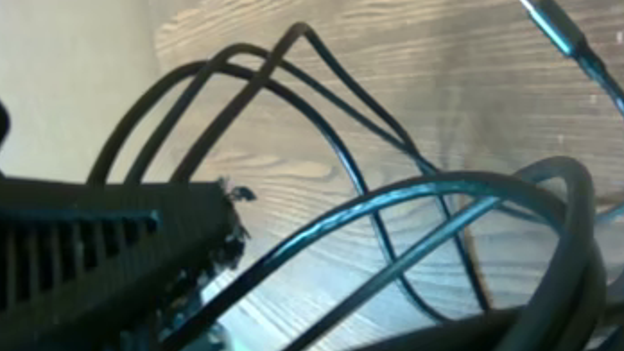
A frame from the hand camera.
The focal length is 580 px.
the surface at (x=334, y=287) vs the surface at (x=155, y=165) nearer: surface at (x=334, y=287)
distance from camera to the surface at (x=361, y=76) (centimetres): 39.5
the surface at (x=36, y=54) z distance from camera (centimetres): 78.1
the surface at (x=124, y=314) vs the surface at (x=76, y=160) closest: surface at (x=124, y=314)
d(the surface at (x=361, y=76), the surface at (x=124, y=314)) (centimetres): 30.2
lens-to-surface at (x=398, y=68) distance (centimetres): 35.9
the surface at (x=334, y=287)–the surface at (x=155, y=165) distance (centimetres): 45.6
